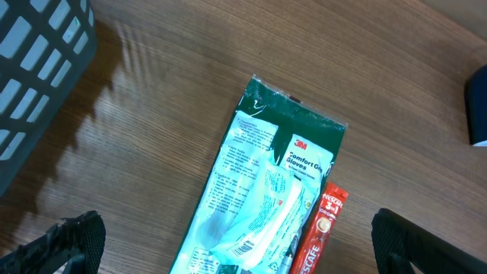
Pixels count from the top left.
how far forward must the claw go to be level with the printed barcode
A rough figure will do.
10 cm along the approach axis.
Seen from my wrist camera, is the printed barcode above or below my line, and how far? A rough figure will do.
I'd say 13 cm down.
Is the red Nescafe stick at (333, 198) beyond where the jaws end up after a 30 cm advance along their pointing direction? True or false?
false
The red Nescafe stick sideways from the fingers: how far? A rough figure will do.
It comes to 11 cm to the right.
